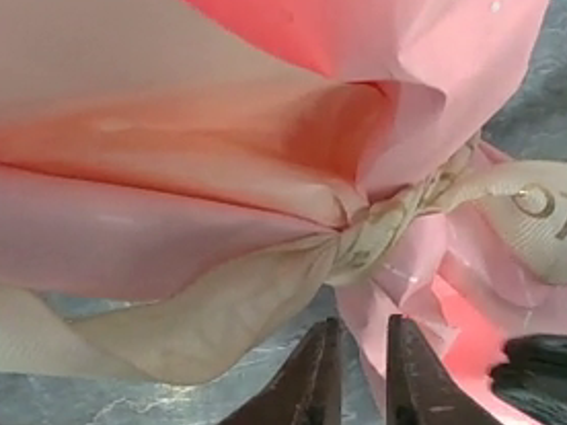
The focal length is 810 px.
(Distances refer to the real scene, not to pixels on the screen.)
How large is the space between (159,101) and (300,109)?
2.4 cm

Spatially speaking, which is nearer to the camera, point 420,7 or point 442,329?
point 420,7

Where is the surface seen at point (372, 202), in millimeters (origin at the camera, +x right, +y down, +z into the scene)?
(16, -2, 146)

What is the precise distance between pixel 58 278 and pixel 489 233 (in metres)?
0.090

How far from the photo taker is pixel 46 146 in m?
0.135

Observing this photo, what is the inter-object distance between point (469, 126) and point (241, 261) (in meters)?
0.046

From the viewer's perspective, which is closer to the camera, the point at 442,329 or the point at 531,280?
the point at 442,329

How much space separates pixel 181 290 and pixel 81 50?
4.4cm

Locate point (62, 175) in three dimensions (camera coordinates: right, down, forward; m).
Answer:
(-0.036, -0.006, 0.136)

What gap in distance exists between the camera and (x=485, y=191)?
158mm

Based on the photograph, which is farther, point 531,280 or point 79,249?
point 531,280

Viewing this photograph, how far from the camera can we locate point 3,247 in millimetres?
133

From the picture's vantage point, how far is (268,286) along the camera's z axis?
143mm

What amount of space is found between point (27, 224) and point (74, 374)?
0.044 m

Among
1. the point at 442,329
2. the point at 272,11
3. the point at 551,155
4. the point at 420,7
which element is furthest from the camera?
the point at 551,155

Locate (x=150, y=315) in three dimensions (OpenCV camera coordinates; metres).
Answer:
(-0.023, 0.019, 0.148)

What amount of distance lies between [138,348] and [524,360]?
70 mm

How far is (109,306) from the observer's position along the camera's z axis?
0.168 metres

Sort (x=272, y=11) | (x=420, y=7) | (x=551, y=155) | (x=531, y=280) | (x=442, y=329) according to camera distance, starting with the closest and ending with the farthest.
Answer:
(x=420, y=7) → (x=272, y=11) → (x=442, y=329) → (x=531, y=280) → (x=551, y=155)

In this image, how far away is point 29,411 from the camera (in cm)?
18.9

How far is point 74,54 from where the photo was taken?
0.127m

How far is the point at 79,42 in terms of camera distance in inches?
4.97

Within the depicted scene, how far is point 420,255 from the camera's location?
5.80 inches
